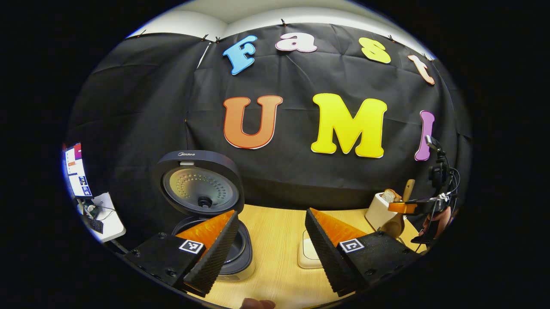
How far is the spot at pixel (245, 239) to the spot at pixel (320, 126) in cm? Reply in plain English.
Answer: It's about 50.9 cm.
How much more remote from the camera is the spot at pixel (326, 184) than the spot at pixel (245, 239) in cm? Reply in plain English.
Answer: The gap is 28.9 cm.
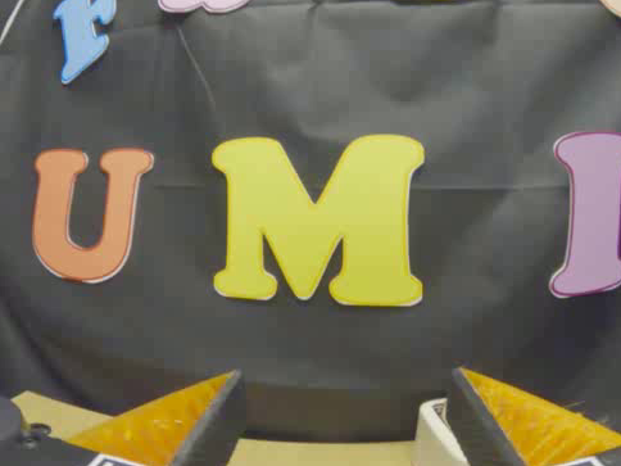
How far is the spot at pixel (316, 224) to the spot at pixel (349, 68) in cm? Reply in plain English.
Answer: It's about 28.9 cm.
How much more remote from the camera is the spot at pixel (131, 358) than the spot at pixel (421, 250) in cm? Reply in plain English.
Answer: The gap is 12.9 cm.
